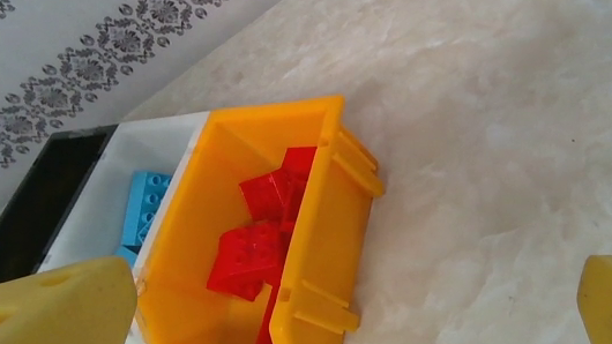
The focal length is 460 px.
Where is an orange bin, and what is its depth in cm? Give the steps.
Location: (199, 333)
Edges: (161, 220), (359, 257)
Apparent size = sqrt((359 - 161)^2 + (257 - 220)^2) = 201 px
Physical size ≈ 13.4 cm
Distance from the camera = focal length * physical size / apparent size = 460 * 13.4 / 201 = 30.7 cm
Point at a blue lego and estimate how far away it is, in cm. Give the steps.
Location: (148, 184)
Edges: (138, 245), (152, 172)
Apparent size = sqrt((152 - 138)^2 + (245 - 172)^2) = 74 px
Physical size ≈ 6.3 cm
Distance from the camera = focal length * physical size / apparent size = 460 * 6.3 / 74 = 39.2 cm
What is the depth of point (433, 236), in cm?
29.0
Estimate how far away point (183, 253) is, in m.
0.303
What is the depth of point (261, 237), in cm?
29.9
